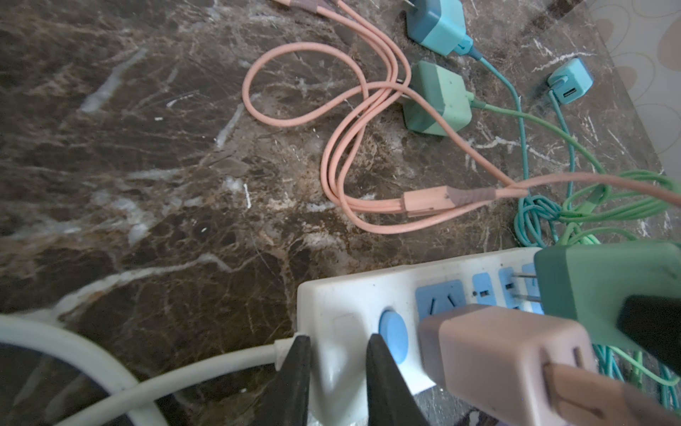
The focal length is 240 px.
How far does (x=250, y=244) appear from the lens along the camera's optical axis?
119 millimetres

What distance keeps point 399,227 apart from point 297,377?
0.237 feet

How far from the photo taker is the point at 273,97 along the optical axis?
144 millimetres

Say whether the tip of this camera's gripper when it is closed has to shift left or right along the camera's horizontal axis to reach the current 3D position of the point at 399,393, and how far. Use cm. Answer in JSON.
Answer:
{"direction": "right", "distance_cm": 1.8}

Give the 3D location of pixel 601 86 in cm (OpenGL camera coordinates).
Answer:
(44.3, 19.8, -39.9)

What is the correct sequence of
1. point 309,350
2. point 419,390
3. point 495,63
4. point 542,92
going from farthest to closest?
1. point 542,92
2. point 495,63
3. point 419,390
4. point 309,350

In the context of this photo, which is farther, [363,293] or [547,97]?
[547,97]

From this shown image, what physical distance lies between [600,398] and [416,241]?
10.5 cm

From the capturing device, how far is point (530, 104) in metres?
0.279

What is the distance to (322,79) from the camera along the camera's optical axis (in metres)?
0.162

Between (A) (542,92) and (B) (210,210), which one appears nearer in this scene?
(B) (210,210)

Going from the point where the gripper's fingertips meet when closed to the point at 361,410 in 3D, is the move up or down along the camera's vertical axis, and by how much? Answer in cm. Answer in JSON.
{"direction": "down", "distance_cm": 2.1}

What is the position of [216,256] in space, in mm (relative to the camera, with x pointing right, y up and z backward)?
(-57, -19, -112)

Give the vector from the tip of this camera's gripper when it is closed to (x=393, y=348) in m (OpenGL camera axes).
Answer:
(0.025, -0.004, -0.009)

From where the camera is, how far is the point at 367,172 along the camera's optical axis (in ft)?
0.523

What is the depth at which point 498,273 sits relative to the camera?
0.145m

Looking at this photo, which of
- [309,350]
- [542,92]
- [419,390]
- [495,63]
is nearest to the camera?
[309,350]

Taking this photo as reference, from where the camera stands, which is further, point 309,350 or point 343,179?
point 343,179

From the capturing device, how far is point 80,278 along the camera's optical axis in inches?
3.59

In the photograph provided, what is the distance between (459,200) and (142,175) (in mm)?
145

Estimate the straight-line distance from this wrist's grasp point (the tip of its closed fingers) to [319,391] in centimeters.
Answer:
1.4

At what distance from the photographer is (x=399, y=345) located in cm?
10.4

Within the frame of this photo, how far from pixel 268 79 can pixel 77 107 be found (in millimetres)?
89

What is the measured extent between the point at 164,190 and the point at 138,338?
58 mm

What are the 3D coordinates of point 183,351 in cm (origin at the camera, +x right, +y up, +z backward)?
(-6.4, -5.4, -9.9)

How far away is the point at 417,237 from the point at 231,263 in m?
0.116

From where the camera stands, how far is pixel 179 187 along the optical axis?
11.2 cm
